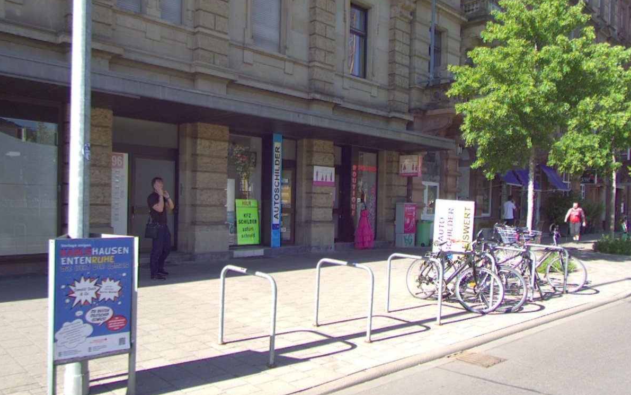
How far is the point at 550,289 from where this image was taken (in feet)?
34.3

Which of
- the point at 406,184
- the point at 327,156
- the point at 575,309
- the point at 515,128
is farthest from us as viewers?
the point at 406,184

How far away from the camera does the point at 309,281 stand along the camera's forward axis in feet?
31.8

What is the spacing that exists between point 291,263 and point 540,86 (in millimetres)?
7060

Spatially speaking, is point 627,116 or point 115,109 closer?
point 115,109

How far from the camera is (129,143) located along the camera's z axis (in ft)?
36.4

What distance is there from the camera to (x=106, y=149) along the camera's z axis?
33.2 ft

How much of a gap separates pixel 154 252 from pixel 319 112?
7229mm

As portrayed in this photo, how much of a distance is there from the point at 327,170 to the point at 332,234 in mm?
1762

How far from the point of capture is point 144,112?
426 inches

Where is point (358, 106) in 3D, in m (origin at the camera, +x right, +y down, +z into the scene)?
(1.27, -2.67, 16.34)

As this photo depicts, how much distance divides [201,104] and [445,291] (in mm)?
5469

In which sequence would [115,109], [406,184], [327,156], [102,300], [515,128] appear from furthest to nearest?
1. [406,184]
2. [327,156]
3. [515,128]
4. [115,109]
5. [102,300]

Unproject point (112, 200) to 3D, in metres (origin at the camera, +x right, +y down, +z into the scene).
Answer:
(-4.31, 0.05, 10.81)

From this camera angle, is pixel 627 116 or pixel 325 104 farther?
pixel 627 116

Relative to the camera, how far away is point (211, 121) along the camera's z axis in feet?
39.4

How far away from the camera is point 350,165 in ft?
53.9

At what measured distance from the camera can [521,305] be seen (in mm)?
8313

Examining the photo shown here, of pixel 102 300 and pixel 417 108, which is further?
pixel 417 108

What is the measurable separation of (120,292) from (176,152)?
478 cm

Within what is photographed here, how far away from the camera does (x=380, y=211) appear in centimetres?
1790

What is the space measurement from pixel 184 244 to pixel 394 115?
29.1ft

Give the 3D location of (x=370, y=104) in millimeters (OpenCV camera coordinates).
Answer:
(1678, -2777, 16789)
